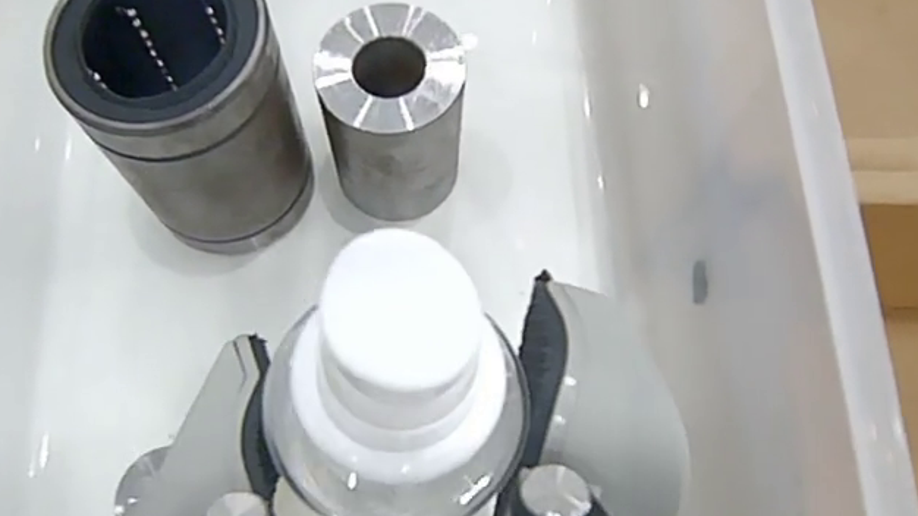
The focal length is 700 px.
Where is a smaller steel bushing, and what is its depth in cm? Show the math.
Position in the image: (393, 110)
Endpoints: (323, 112), (462, 112)
Size in the image = 462 - 323 = 139 px
True size ≈ 3.4 cm
Distance from the camera = focal length * true size / size in the image = 700 * 3.4 / 139 = 17.1 cm
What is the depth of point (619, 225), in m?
0.21
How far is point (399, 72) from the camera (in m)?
0.18
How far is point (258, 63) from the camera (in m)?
0.15
